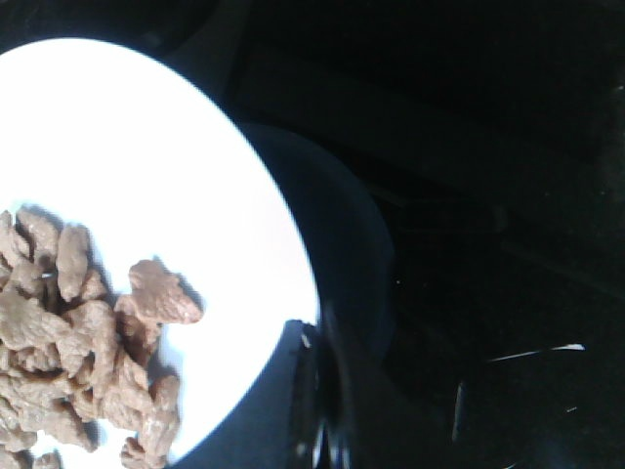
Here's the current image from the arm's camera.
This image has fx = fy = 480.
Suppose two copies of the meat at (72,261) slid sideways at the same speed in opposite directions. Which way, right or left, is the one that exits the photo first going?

Left.

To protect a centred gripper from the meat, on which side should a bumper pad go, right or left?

Left.

